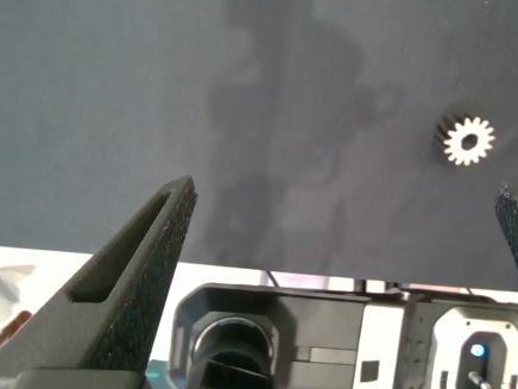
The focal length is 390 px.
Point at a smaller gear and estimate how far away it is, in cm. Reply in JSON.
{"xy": [465, 138], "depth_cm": 33.0}
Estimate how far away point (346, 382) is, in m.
0.49
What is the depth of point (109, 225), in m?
0.36
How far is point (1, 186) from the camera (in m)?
0.34
